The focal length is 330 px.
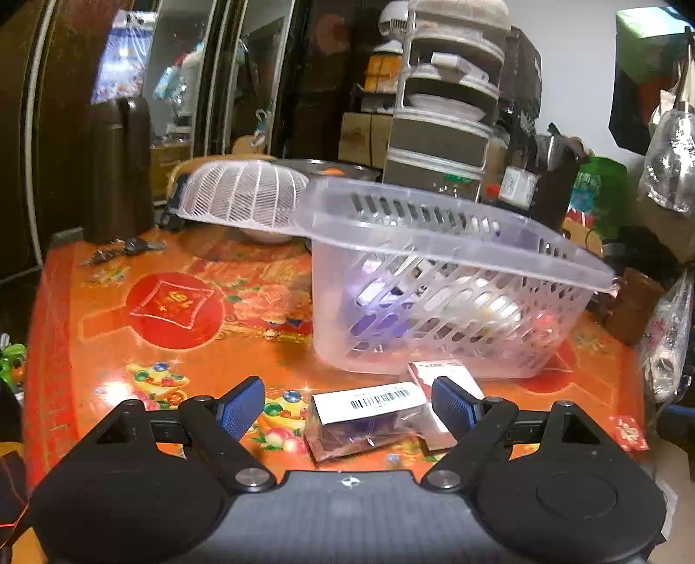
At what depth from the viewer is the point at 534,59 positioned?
795mm

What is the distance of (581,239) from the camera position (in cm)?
82.4

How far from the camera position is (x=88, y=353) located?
0.744ft

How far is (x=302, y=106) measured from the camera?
1135 mm

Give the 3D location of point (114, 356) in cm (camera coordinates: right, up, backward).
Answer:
(-20.9, -4.5, -23.3)

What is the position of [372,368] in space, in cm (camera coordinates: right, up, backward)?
(2.1, -5.1, -26.7)

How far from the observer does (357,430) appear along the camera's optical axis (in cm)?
18.3

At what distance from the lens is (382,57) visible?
44.43 inches

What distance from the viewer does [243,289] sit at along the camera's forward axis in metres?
0.368

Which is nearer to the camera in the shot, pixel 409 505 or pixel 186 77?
pixel 409 505

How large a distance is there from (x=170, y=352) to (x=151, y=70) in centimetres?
282.2

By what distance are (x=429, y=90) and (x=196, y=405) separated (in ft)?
2.317

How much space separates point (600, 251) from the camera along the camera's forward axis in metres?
0.757

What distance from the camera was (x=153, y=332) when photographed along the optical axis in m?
0.272

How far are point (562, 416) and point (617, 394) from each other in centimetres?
33.4

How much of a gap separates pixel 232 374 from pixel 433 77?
0.653 meters

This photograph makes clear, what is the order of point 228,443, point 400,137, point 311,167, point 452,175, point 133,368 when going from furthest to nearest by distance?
point 311,167 > point 400,137 > point 452,175 > point 133,368 > point 228,443

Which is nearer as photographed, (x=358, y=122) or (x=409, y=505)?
(x=409, y=505)

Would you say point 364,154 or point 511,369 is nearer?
point 511,369

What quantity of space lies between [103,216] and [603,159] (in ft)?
4.603

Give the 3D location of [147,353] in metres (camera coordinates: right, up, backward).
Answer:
(-0.178, -0.041, -0.246)

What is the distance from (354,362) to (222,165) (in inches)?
13.38

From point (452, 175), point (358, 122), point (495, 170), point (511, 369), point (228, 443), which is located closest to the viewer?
point (228, 443)
